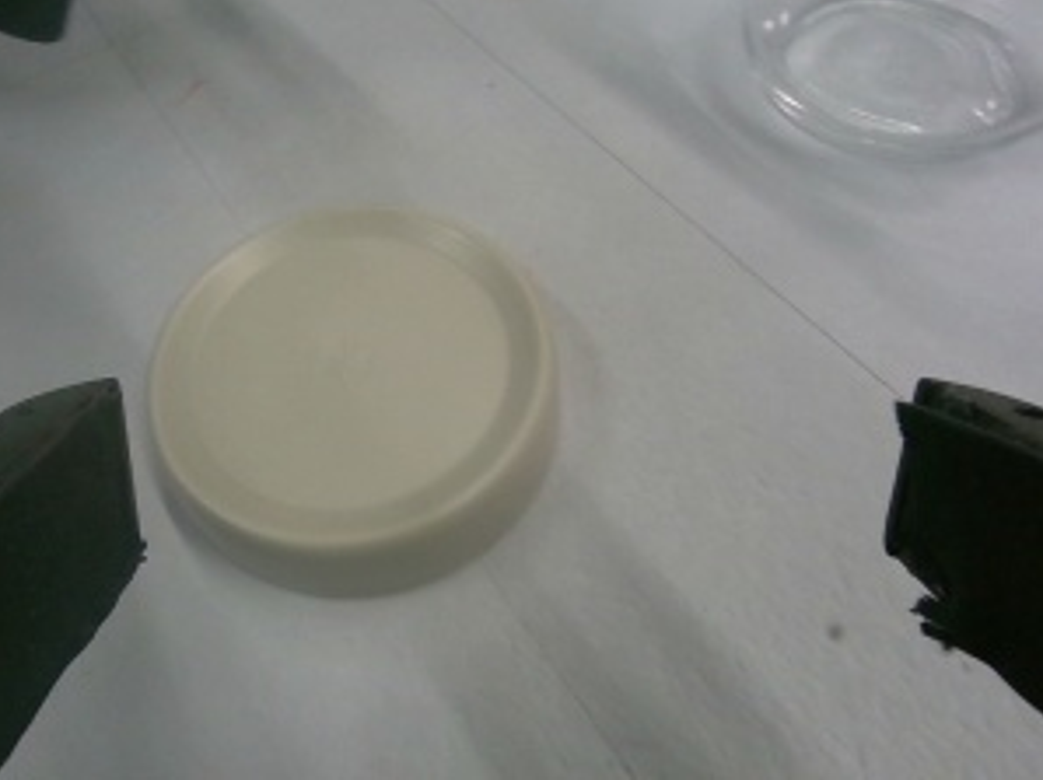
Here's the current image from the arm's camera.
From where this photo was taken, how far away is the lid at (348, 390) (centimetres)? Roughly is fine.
15 centimetres.

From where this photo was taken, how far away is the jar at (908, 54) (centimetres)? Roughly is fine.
22 centimetres.

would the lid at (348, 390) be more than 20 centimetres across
No.

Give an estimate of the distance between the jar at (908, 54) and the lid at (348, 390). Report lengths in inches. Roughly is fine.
8 inches.

